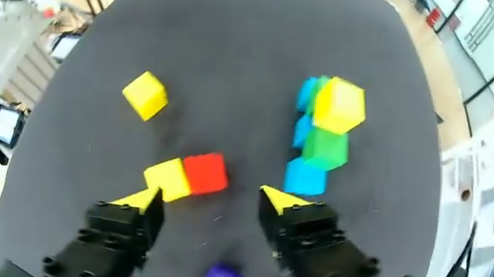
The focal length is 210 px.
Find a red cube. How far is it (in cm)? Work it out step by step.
Position in the image: (205, 170)
Endpoints: (187, 177), (224, 170)
Size in pixels = √((224 - 187)² + (177 - 170)²) = 38 px
True size ≈ 3.1 cm
Distance = focal length × true size / size in pixels = 210 × 3.1 / 38 = 17.1 cm
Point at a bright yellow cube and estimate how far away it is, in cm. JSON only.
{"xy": [340, 101], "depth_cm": 13.2}
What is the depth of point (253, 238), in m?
0.166
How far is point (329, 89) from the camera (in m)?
0.147
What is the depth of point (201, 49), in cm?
25.4
